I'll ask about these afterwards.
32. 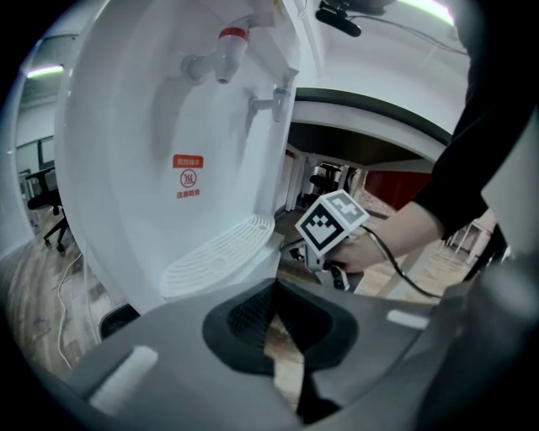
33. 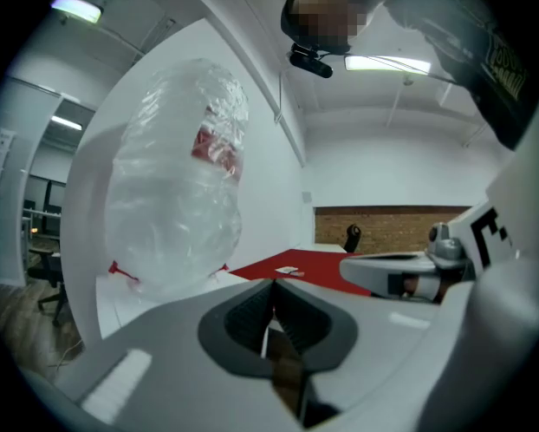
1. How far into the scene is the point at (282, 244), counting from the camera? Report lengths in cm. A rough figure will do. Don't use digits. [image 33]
One hundred twenty-one centimetres.
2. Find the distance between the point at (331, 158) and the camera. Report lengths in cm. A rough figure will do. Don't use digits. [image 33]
Two hundred centimetres.
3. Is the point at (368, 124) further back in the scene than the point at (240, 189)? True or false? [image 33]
True.
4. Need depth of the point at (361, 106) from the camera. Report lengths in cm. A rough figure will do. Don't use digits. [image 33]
One hundred forty-nine centimetres.
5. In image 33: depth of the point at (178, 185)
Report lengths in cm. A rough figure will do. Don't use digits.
Fifteen centimetres.
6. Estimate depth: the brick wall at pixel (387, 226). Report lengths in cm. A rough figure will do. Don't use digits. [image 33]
One hundred sixty-nine centimetres.
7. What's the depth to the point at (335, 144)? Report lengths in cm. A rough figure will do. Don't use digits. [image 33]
One hundred ninety-eight centimetres.
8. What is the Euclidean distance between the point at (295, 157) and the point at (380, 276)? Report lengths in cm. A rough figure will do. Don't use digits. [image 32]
One hundred twenty-eight centimetres.
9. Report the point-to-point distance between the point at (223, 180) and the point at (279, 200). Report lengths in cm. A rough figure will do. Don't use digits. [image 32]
One hundred ten centimetres.
